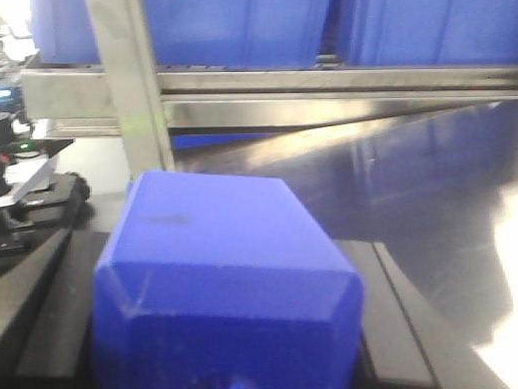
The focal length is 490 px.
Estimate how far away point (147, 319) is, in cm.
6.9
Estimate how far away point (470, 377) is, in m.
0.071
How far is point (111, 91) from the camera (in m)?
0.646
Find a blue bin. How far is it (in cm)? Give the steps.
Location: (223, 287)
Edge pixels: (94, 299), (362, 301)
Span in the image = sqrt((362 - 94)^2 + (301 - 299)^2) = 268 px
Real span: about 4.0 cm
Depth = focal length * real span / span in the image = 490 * 4.0 / 268 = 7.3 cm
